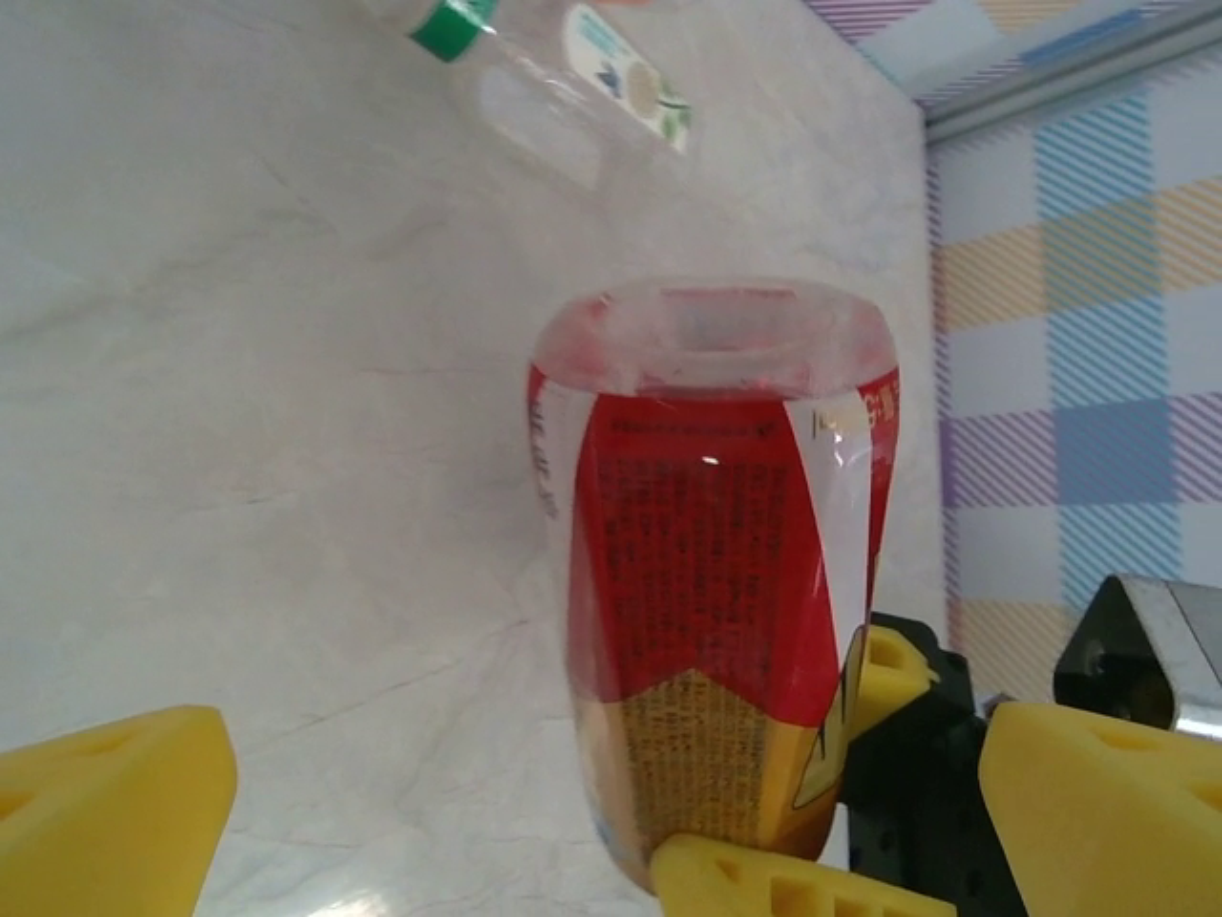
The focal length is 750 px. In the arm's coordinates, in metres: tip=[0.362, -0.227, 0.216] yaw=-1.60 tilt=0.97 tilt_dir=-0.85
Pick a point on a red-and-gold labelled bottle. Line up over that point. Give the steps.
Red-and-gold labelled bottle: pixel (716, 574)
Going straight down, the gripper lands at: (139, 645)
Error right in the image ≈ 0.036 m
Error up in the image ≈ 0.020 m
Image right, in the arm's axes = (cos(yaw), sin(yaw)) = (cos(-1.60), sin(-1.60)) = (-0.029, -1.000)
Image up, in the arm's axes = (-sin(yaw), cos(yaw)) = (1.000, -0.029)
Move = error right × image right + error up × image up = 0.036 × (-0.029, -1.000) + 0.020 × (1.000, -0.029) = (0.019, -0.037) m
Target = tip + move = (0.362, -0.227) + (0.019, -0.037) = (0.381, -0.264) m
Distance to move = √(0.019² + (-0.037)²) = 0.042 m
Already lined up (within 0.02 m)? 0.042 ≥ 0.02, so no
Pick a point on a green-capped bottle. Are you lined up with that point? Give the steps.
Green-capped bottle: pixel (554, 67)
Going straight down, the gripper lands at: (139, 645)
Error right in the image ≈ 0.110 m
Error up in the image ≈ 0.214 m
Image right, in the arm's axes = (cos(yaw), sin(yaw)) = (cos(-1.60), sin(-1.60)) = (-0.029, -1.000)
Image up, in the arm's axes = (-sin(yaw), cos(yaw)) = (1.000, -0.029)
Move = error right × image right + error up × image up = 0.110 × (-0.029, -1.000) + 0.214 × (1.000, -0.029) = (0.211, -0.116) m
Target = tip + move = (0.362, -0.227) + (0.211, -0.116) = (0.573, -0.343) m
Distance to move = √(0.211² + (-0.116)²) = 0.241 m
Lined up (within 0.02 m)? 0.241 ≥ 0.02, so no
